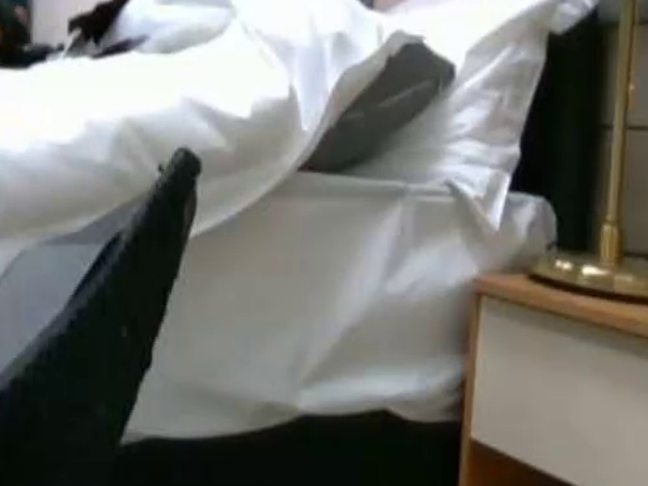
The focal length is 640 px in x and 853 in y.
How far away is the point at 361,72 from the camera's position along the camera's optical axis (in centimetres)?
73.5

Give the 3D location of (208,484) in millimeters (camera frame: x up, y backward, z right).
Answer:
(-177, -658, -110)

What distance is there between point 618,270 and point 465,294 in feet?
0.632

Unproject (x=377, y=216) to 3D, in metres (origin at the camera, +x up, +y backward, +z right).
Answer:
(0.023, -0.747, 0.064)

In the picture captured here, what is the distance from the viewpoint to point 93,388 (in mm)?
94

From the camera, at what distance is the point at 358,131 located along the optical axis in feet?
2.765

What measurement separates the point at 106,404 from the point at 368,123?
0.767 meters

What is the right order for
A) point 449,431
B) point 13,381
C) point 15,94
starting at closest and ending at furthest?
point 13,381 < point 15,94 < point 449,431

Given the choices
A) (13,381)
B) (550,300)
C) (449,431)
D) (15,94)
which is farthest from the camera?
(449,431)

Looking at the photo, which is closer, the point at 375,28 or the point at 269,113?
the point at 269,113

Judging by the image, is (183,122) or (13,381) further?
(183,122)

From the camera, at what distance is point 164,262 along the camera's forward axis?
11.5cm

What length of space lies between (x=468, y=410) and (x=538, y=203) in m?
0.279

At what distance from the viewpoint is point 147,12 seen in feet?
2.626

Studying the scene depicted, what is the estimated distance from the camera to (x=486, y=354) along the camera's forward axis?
774 mm

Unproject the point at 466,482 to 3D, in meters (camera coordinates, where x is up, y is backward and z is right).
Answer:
(-0.228, -0.800, 0.182)

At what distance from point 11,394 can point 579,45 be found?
3.241 ft

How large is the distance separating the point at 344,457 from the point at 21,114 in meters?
0.439

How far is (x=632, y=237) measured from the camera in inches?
35.58

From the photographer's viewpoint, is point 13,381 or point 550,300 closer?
point 13,381

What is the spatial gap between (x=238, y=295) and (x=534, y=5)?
57.7 cm

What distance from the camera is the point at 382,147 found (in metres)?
0.895

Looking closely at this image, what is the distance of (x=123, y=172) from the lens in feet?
1.757
